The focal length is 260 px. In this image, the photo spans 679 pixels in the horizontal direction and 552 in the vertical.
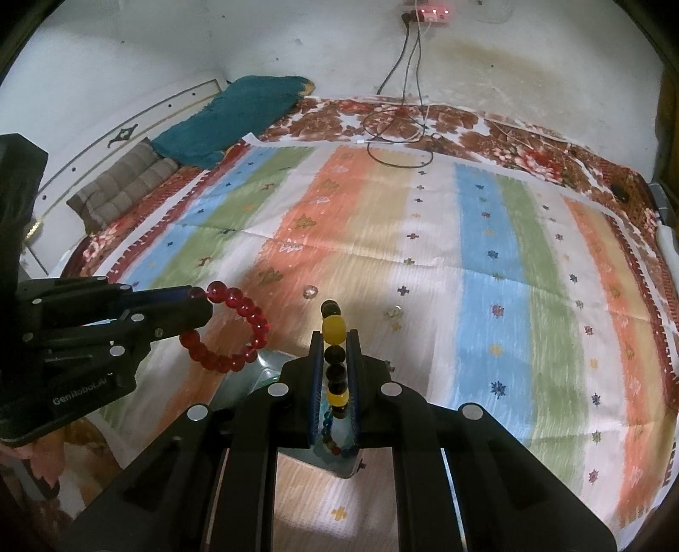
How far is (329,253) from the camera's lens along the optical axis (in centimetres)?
40.6

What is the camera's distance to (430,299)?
1.099 feet

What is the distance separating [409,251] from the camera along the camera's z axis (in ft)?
1.299

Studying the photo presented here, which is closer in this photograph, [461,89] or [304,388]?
[304,388]

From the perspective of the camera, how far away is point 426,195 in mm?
492

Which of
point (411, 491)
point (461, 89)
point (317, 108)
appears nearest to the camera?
point (411, 491)

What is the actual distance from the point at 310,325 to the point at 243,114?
81.1 cm

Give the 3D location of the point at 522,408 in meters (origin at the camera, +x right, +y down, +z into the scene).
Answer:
(0.215, 0.153, 0.221)

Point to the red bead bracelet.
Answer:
(238, 335)

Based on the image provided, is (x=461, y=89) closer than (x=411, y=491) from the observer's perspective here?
No

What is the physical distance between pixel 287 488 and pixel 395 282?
0.291m

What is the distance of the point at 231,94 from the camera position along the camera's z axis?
78.3cm

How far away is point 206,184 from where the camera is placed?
60.4 cm

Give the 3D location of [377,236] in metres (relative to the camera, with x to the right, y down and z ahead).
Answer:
(0.063, -0.068, 0.423)

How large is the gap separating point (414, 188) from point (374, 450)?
0.482 meters

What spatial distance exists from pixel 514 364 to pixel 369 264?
0.250 meters

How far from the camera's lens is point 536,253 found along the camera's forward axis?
0.375 metres

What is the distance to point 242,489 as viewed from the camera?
0.041 meters
